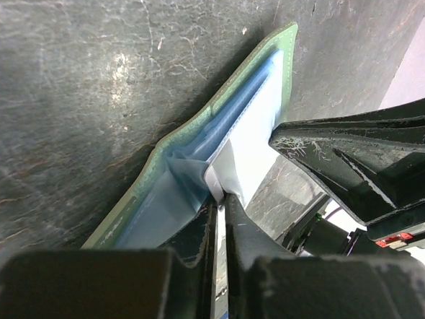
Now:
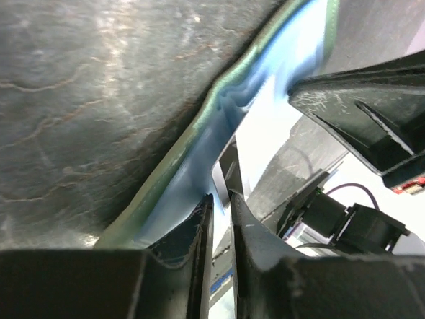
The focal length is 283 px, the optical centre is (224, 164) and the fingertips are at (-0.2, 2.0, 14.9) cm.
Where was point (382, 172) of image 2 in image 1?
[365, 222]
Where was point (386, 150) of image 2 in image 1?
[370, 200]
